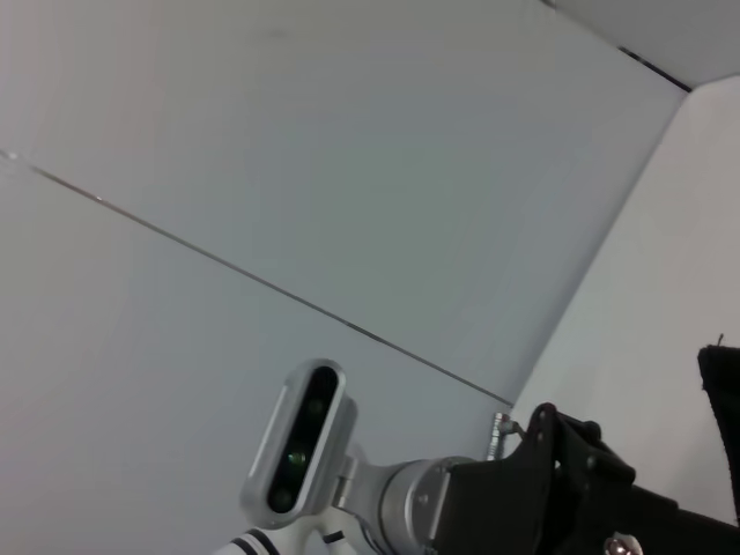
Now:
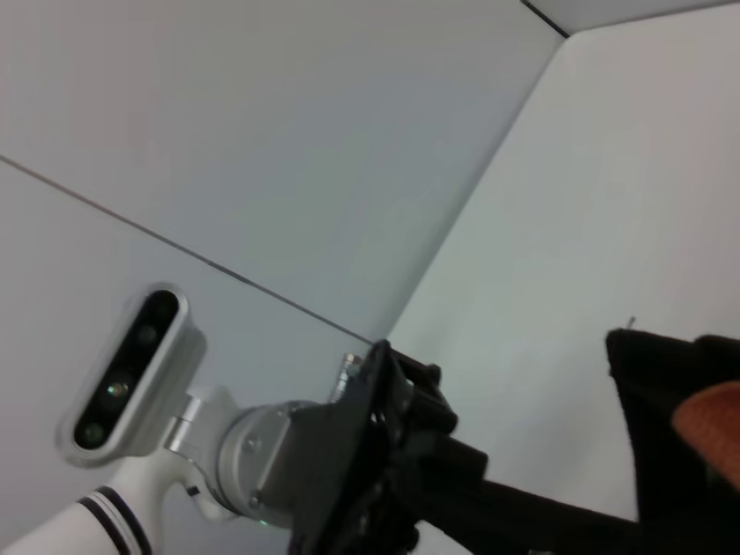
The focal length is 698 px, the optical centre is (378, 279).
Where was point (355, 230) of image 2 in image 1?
[484, 290]
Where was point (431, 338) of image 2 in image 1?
[565, 393]
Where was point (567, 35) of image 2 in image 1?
[689, 89]
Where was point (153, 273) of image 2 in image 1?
[298, 335]
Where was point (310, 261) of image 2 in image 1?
[441, 321]
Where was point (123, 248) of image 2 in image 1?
[272, 312]
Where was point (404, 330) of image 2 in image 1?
[538, 388]
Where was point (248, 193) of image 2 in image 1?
[381, 258]
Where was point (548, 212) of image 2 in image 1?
[681, 261]
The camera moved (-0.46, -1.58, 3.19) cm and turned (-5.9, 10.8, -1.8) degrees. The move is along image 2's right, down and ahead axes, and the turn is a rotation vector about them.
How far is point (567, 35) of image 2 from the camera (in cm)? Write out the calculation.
In image 1: (689, 89)
Lens distortion: small
With the camera's turn undone = (689, 89) rotated by (5.9, -10.8, 1.8) degrees = (556, 32)
Parallax in x = 556 - 567 = -11 px
Pixels from centre = 556 - 378 = 178 px
Depth = (focal length × move right - pixels from centre × move ahead) / parallax = (698 × (-0.46) - 178 × 3.19) / (-11) = (-321.08 - 567.82) / (-11) = -888.9 / (-11) = 80.8 cm
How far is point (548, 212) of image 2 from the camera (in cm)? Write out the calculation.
In image 1: (681, 261)
Lens distortion: small
With the camera's turn undone = (681, 261) rotated by (5.9, -10.8, 1.8) degrees = (538, 199)
Parallax in y = 199 - 212 = -13 px
Pixels from centre = 199 - 279 = -80 px
Depth = (focal length × move down - pixels from centre × move ahead) / parallax = (698 × (-1.58) - (-80) × 3.19) / (-13) = (-1102.84 - (-255.2)) / (-13) = -847.64 / (-13) = 65.2 cm
